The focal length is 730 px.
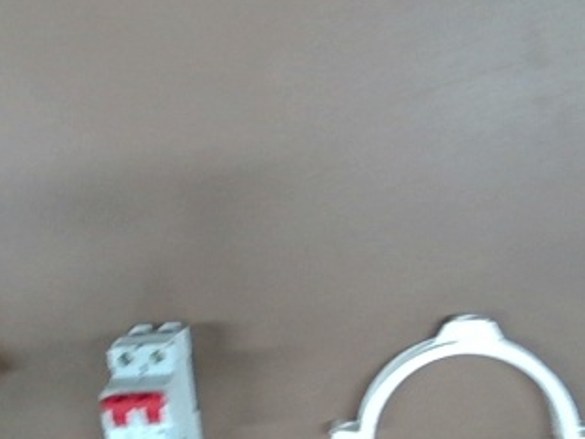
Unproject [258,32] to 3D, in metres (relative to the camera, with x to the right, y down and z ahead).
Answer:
(-0.019, -0.104, 0.409)

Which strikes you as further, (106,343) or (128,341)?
(106,343)

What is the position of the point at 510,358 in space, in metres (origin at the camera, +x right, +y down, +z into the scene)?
(0.122, 0.079, 0.412)

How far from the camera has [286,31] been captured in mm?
409

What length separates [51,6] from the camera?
1.351 ft

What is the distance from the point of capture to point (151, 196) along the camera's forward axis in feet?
1.39

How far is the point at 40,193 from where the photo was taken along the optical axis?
42.5 centimetres

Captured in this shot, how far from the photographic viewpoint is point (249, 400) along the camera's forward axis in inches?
17.15

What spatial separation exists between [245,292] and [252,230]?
37 millimetres

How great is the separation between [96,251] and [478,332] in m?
0.23

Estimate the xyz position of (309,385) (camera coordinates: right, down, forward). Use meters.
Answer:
(0.010, 0.099, 0.433)

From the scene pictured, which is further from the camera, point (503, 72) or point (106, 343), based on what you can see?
point (106, 343)

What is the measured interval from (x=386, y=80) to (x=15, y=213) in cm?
23.0

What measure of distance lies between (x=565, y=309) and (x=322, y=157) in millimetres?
165

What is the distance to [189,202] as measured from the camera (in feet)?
1.39

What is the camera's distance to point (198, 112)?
0.42m

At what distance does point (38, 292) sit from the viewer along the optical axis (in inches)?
17.02

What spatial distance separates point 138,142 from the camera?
1.376 ft

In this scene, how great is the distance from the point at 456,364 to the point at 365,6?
211mm

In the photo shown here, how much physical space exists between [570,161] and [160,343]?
0.816ft
